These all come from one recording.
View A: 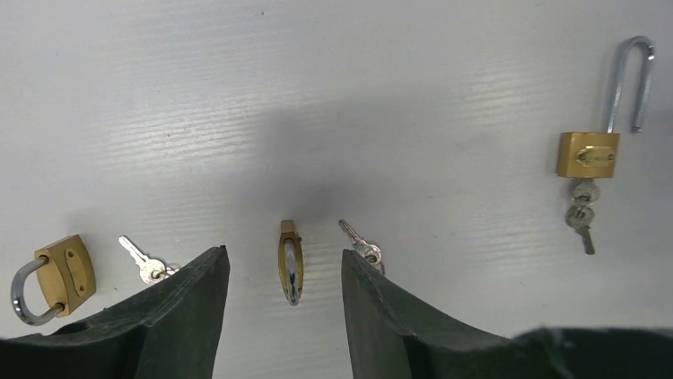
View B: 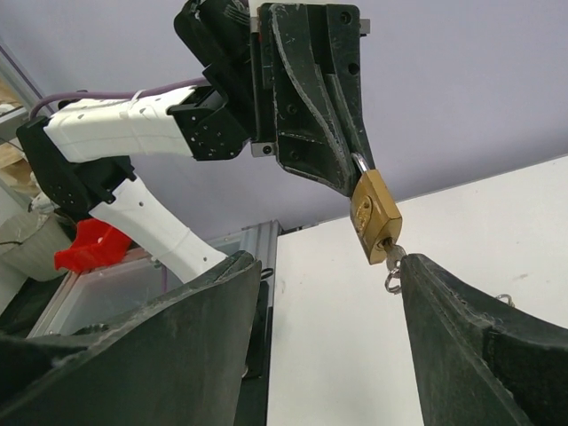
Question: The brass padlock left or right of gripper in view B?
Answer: right

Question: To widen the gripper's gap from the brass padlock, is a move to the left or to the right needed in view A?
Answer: right

